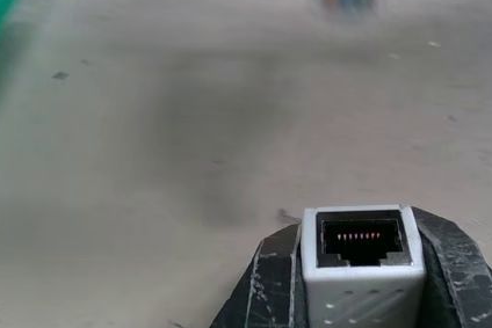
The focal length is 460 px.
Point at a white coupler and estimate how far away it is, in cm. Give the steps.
Pixel: (360, 290)
Endpoints: (308, 299), (421, 294)
Apparent size = √((421 - 308)² + (299 - 294)²) = 113 px
True size ≈ 1.8 cm
Depth = focal length · true size / apparent size = 460 · 1.8 / 113 = 7.3 cm
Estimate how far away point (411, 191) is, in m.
0.123
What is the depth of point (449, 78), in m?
0.164
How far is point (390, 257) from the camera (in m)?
0.074
